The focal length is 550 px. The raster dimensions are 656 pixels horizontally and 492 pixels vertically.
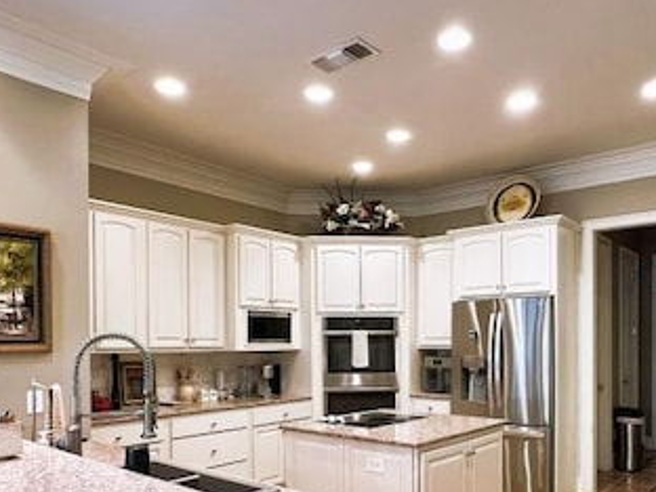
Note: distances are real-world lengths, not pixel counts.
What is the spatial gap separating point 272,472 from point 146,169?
278 cm

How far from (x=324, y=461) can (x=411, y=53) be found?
2.36 meters

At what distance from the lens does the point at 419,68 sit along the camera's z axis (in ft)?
11.1

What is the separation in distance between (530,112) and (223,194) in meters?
2.82

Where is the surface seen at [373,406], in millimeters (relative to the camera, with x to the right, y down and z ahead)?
(463, 1633, 5306)

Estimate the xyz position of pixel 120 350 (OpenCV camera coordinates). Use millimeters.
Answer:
(-1554, 820, 4199)

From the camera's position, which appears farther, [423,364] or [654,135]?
[423,364]

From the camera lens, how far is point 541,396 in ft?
14.0

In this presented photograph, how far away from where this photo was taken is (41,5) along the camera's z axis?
292 centimetres

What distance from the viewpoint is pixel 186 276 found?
15.1 ft

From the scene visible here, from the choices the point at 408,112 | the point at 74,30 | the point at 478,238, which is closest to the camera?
the point at 74,30

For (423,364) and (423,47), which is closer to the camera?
(423,47)

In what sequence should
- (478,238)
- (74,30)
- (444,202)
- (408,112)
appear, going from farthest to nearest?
(444,202)
(478,238)
(408,112)
(74,30)

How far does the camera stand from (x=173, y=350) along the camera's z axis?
4.46 meters

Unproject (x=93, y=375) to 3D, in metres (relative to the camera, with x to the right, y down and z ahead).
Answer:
(-1.77, 1.02, 4.20)

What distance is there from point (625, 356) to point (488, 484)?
3771 millimetres

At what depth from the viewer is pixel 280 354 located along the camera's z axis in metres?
5.51

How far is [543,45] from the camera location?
3.09 m

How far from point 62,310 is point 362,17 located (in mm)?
2198

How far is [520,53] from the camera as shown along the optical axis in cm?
318

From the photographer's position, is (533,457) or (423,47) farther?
(533,457)

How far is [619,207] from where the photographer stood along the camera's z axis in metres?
4.72

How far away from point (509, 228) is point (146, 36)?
123 inches
